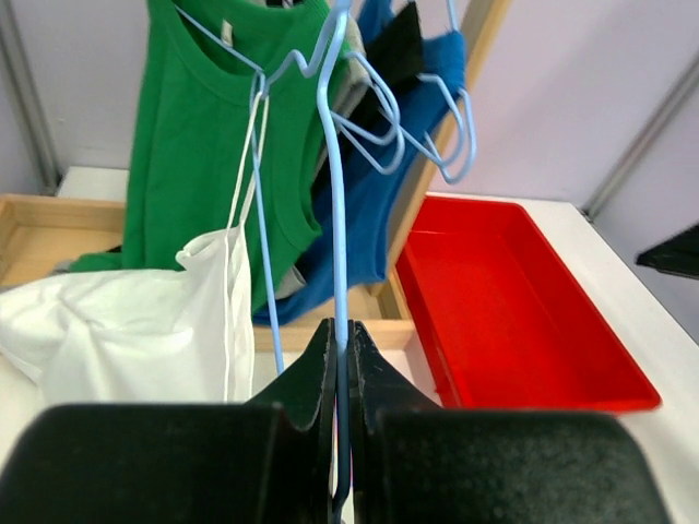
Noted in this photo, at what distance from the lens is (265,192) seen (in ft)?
1.189

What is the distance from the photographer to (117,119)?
28.16 inches

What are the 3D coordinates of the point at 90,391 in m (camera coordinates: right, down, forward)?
(-0.232, 0.112, 0.375)

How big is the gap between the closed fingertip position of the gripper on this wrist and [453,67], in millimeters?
220

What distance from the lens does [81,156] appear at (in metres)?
0.749

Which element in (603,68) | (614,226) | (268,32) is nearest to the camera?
(268,32)

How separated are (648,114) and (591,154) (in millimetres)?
132

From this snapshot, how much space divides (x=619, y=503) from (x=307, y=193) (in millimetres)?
351

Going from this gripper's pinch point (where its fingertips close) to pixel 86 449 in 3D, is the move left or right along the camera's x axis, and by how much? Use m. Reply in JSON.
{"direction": "left", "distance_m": 0.018}

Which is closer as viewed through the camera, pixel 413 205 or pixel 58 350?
pixel 58 350

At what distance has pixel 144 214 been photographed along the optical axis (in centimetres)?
46.1

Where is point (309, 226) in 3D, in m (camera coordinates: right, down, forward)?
(-0.038, -0.037, 0.395)

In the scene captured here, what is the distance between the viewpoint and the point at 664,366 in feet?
2.340

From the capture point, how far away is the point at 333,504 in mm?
80

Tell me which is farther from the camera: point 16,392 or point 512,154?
point 512,154

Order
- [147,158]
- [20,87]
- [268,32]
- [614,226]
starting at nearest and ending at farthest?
1. [268,32]
2. [147,158]
3. [20,87]
4. [614,226]

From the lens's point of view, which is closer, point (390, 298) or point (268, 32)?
point (268, 32)

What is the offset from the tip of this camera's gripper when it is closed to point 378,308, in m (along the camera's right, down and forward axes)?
(0.044, 0.046, 0.507)

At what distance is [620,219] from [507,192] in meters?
0.281

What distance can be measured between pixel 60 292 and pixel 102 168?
439 mm

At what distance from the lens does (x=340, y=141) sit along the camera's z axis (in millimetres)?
359

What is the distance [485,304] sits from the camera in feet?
2.358

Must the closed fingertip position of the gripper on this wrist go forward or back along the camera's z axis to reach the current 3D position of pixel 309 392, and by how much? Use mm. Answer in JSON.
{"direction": "back", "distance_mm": 72}

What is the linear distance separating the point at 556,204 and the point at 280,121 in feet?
2.951

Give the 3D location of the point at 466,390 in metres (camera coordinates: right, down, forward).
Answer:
(0.137, 0.147, 0.501)

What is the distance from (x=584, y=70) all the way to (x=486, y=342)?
22.62 inches

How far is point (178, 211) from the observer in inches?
17.68
